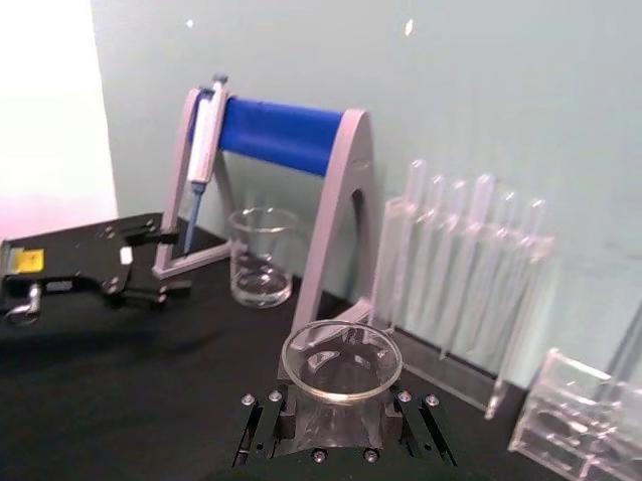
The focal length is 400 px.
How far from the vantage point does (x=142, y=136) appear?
0.865m

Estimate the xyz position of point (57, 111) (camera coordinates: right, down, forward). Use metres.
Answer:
(-0.591, -0.291, 0.878)

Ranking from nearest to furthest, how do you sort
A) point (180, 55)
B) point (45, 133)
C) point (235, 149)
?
point (235, 149) → point (180, 55) → point (45, 133)

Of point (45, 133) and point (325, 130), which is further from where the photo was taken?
point (45, 133)

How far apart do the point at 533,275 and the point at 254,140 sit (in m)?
0.336

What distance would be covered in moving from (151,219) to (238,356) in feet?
1.561

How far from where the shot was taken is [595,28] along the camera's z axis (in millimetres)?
319

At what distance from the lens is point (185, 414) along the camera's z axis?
0.364 m

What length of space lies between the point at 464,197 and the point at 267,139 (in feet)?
0.761

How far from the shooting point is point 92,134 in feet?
3.102

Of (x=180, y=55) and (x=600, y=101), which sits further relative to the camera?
(x=180, y=55)

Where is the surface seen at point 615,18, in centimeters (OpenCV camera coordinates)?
(23.0, -17.4, 31.0)

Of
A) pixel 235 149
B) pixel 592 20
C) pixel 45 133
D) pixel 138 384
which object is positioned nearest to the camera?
pixel 592 20

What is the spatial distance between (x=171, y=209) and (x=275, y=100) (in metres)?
0.219

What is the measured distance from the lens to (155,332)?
0.468 m

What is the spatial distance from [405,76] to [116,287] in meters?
0.365

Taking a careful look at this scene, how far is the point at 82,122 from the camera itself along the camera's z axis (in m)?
0.921

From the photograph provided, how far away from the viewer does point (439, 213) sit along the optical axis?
39.8cm

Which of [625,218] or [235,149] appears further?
[235,149]

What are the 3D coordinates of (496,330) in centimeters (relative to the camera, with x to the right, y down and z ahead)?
(19.5, 10.0, 43.8)

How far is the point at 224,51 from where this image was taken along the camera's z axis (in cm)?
62.2

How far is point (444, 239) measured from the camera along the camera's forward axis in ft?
1.469

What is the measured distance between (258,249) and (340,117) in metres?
0.199
